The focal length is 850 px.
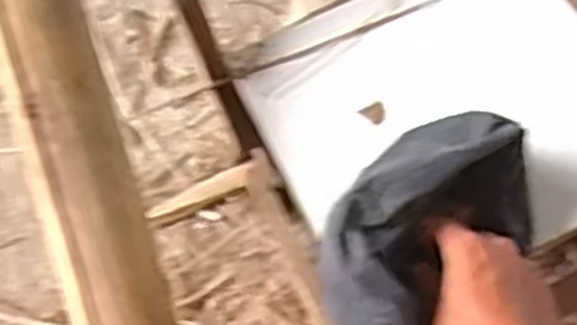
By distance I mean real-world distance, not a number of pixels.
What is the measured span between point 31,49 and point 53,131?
0.195ft

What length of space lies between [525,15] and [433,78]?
100 mm

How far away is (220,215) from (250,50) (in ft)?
0.711

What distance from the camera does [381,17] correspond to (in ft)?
2.434

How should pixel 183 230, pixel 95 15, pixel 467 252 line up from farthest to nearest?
pixel 95 15 > pixel 183 230 > pixel 467 252

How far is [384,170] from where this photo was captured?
570 millimetres

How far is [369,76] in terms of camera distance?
0.712 m

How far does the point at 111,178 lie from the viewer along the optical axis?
0.594 metres

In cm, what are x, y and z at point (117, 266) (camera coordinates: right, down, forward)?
(-11.5, 7.0, 57.8)

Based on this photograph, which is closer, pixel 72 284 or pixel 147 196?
pixel 72 284

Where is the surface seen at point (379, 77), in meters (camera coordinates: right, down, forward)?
(0.076, -0.072, 0.712)

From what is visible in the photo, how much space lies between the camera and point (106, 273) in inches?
22.64

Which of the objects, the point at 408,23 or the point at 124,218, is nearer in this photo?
the point at 124,218

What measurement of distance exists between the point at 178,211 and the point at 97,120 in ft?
0.938

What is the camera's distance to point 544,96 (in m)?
0.686

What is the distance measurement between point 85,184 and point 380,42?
28.6 centimetres

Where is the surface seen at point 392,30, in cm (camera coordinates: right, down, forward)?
(9.0, -11.5, 73.5)

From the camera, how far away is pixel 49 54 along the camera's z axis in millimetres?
593

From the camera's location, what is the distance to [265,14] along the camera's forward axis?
1.017 metres

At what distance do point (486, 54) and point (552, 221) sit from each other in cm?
15.7

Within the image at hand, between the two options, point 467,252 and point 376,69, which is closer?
point 467,252

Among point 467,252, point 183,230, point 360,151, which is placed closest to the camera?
point 467,252

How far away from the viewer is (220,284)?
853mm
